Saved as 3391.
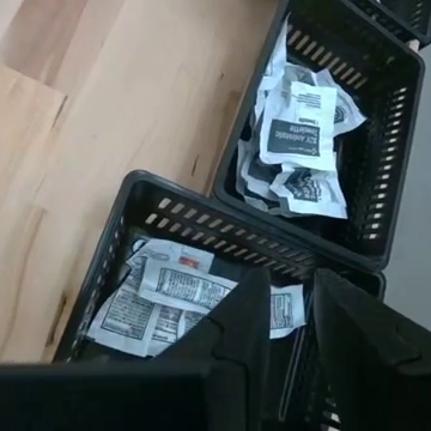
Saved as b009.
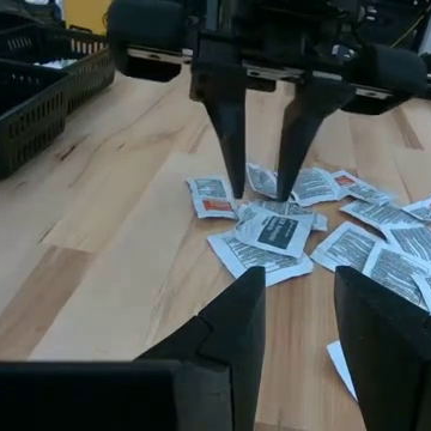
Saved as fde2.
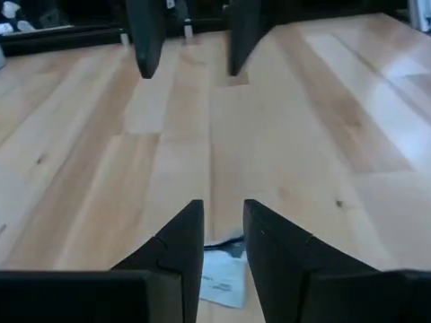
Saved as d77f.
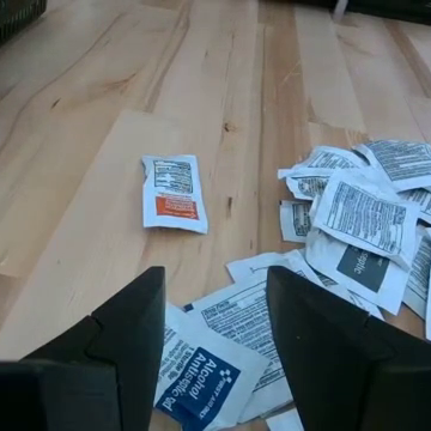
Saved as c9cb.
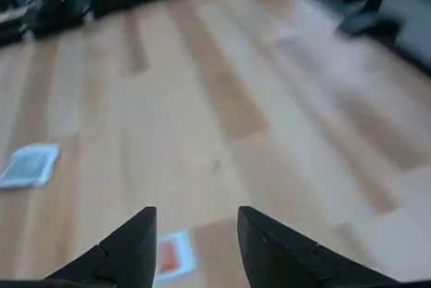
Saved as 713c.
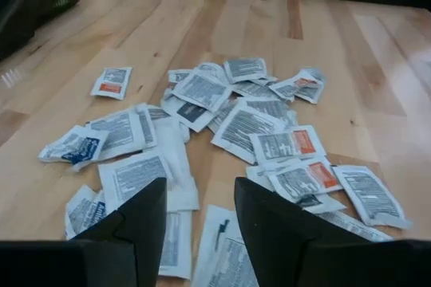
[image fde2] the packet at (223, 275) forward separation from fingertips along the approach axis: 2.1 cm.
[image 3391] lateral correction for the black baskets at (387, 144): Right.
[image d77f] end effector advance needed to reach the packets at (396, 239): 7.6 cm.
